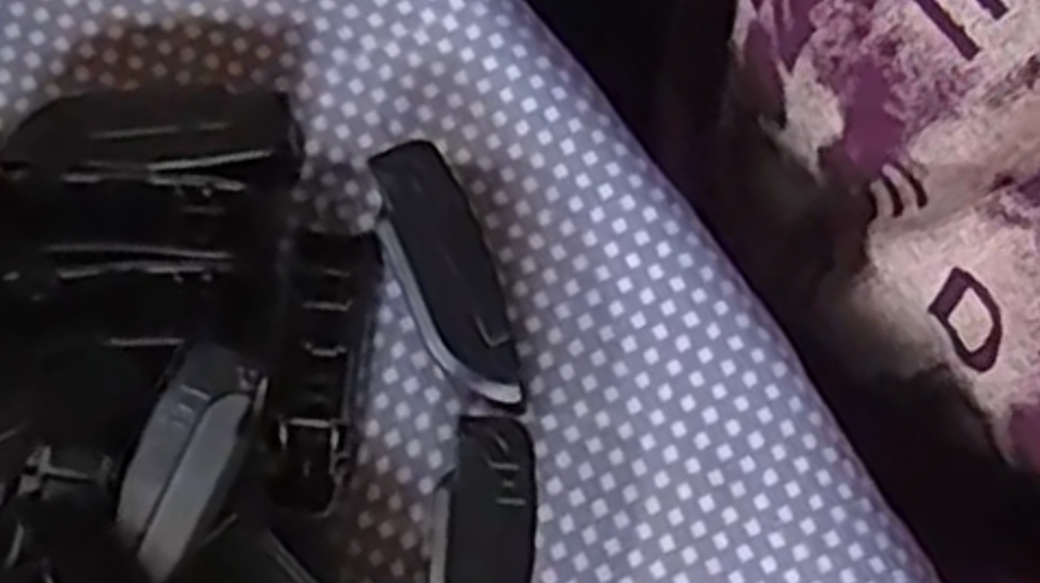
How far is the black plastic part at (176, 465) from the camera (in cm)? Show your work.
Endpoints: (237, 353), (137, 565)
Physical size ≈ 4.1 cm
Size in the image = √((237 − 137)² + (565 − 353)²) = 234 px
Focal length ≈ 1360 px
Depth = focal length × physical size ÷ size in the image = 1360 × 4.1 ÷ 234 = 23.8 cm
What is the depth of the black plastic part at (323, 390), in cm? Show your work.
Endpoints: (337, 233), (297, 511)
Physical size ≈ 5.4 cm
Size in the image = √((337 − 297)² + (511 − 233)²) = 281 px
Depth = focal length × physical size ÷ size in the image = 1360 × 5.4 ÷ 281 = 26.1 cm
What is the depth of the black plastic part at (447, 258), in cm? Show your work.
Endpoints: (398, 144), (514, 410)
Physical size ≈ 5.6 cm
Size in the image = √((514 − 398)² + (410 − 144)²) = 290 px
Depth = focal length × physical size ÷ size in the image = 1360 × 5.6 ÷ 290 = 26.3 cm
